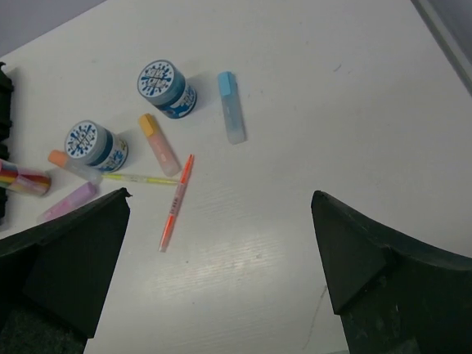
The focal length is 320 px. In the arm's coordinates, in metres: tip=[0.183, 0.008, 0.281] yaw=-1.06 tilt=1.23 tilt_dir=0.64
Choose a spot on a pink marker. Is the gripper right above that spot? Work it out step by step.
Pink marker: at (87, 192)
Where the gripper would land: (306, 242)
Offset right in the image ~ -0.330 m
Offset up in the image ~ 0.082 m
Image right, in the arm's axes = (cos(yaw), sin(yaw)) = (cos(-1.06), sin(-1.06)) = (0.489, -0.872)
Image up, in the arm's axes = (-sin(yaw), cos(yaw)) = (0.872, 0.489)
Move = offset right * image right + offset up * image up = -0.330 * (0.489, -0.872) + 0.082 * (0.872, 0.489) = (-0.090, 0.328) m
New position = tip + move = (0.183, 0.008) + (-0.090, 0.328) = (0.093, 0.336) m
Distance to move = sqrt((-0.090)**2 + 0.328**2) = 0.340 m
Lined up (within 0.02 m)? 0.340 >= 0.02, so no
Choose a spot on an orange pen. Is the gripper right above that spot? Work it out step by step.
Orange pen: at (181, 188)
Where the gripper would land: (306, 242)
Offset right in the image ~ -0.170 m
Offset up in the image ~ 0.078 m
Image right, in the arm's axes = (cos(yaw), sin(yaw)) = (cos(-1.06), sin(-1.06)) = (0.489, -0.872)
Image up, in the arm's axes = (-sin(yaw), cos(yaw)) = (0.872, 0.489)
Move = offset right * image right + offset up * image up = -0.170 * (0.489, -0.872) + 0.078 * (0.872, 0.489) = (-0.015, 0.186) m
New position = tip + move = (0.183, 0.008) + (-0.015, 0.186) = (0.168, 0.194) m
Distance to move = sqrt((-0.015)**2 + 0.186**2) = 0.187 m
Lined up (within 0.02 m)? 0.187 >= 0.02, so no
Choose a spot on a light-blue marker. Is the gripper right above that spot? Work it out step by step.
Light-blue marker: at (228, 91)
Where the gripper would land: (306, 242)
Offset right in the image ~ -0.094 m
Offset up in the image ~ 0.217 m
Image right, in the arm's axes = (cos(yaw), sin(yaw)) = (cos(-1.06), sin(-1.06)) = (0.489, -0.872)
Image up, in the arm's axes = (-sin(yaw), cos(yaw)) = (0.872, 0.489)
Move = offset right * image right + offset up * image up = -0.094 * (0.489, -0.872) + 0.217 * (0.872, 0.489) = (0.143, 0.188) m
New position = tip + move = (0.183, 0.008) + (0.143, 0.188) = (0.326, 0.196) m
Distance to move = sqrt(0.143**2 + 0.188**2) = 0.236 m
Lined up (within 0.02 m)? 0.236 >= 0.02, so no
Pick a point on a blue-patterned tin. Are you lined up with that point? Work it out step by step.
Blue-patterned tin: at (163, 86)
Where the gripper would land: (306, 242)
Offset right in the image ~ -0.171 m
Offset up in the image ~ 0.209 m
Image right, in the arm's axes = (cos(yaw), sin(yaw)) = (cos(-1.06), sin(-1.06)) = (0.489, -0.872)
Image up, in the arm's axes = (-sin(yaw), cos(yaw)) = (0.872, 0.489)
Move = offset right * image right + offset up * image up = -0.171 * (0.489, -0.872) + 0.209 * (0.872, 0.489) = (0.099, 0.251) m
New position = tip + move = (0.183, 0.008) + (0.099, 0.251) = (0.282, 0.259) m
Distance to move = sqrt(0.099**2 + 0.251**2) = 0.270 m
Lined up (within 0.02 m)? 0.270 >= 0.02, so no
